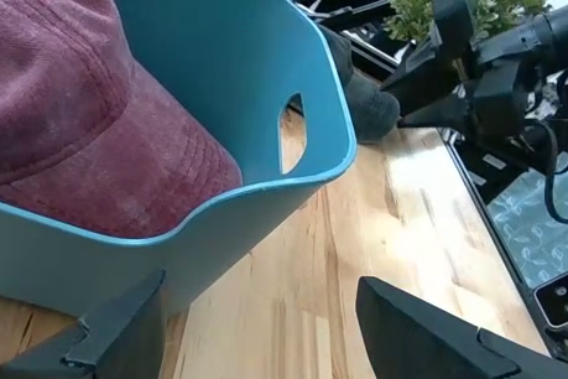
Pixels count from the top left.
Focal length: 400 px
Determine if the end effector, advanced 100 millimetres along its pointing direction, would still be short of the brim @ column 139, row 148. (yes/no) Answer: No.
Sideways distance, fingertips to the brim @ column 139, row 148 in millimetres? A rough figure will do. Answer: 54 millimetres to the left, more or less.
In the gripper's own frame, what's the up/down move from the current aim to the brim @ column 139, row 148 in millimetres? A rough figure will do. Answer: That's 28 millimetres up, gripper frame.
